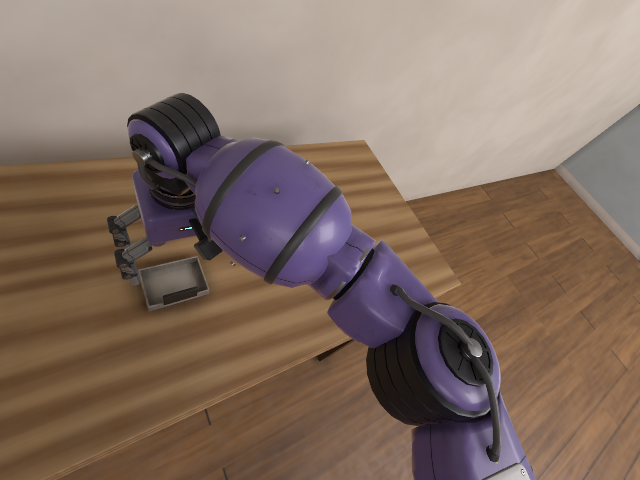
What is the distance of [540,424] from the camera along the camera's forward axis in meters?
1.628

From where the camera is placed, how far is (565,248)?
258.0 cm

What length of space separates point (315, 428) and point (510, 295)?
4.972 feet

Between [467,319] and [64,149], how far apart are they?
37.92 inches

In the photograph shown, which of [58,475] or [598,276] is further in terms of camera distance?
[598,276]

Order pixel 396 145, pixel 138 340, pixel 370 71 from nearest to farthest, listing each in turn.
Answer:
pixel 138 340, pixel 370 71, pixel 396 145

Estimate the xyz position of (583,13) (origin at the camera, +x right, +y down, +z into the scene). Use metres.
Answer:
(1.039, -0.893, 1.274)

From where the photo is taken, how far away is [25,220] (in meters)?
0.525

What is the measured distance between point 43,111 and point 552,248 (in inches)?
119.43

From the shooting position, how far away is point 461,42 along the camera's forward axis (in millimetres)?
1105

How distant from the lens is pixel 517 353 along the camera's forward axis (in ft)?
5.976

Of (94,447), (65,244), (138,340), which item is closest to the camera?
(94,447)

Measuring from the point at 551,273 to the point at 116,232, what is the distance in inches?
107.54

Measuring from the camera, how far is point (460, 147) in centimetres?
183.5

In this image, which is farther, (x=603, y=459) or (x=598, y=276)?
(x=598, y=276)

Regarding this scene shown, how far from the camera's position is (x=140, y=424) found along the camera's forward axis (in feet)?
1.447

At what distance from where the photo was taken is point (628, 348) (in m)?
2.196

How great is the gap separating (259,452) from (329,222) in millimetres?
1183

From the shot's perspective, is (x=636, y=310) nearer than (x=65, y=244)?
No

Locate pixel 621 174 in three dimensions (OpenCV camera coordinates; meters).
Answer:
(2.683, -0.583, 2.876)

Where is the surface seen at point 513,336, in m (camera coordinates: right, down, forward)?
(1.125, 0.561, 1.879)

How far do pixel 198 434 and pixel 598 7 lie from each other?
2214 mm

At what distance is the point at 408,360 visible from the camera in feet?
0.869
